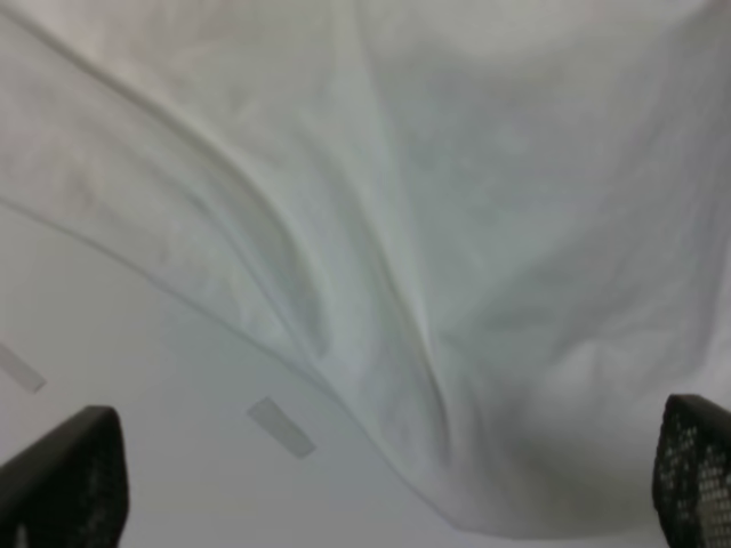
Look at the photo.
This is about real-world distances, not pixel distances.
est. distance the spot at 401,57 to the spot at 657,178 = 3.5in
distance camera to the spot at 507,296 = 9.6in
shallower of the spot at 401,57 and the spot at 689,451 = The spot at 689,451
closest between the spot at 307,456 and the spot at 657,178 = The spot at 657,178
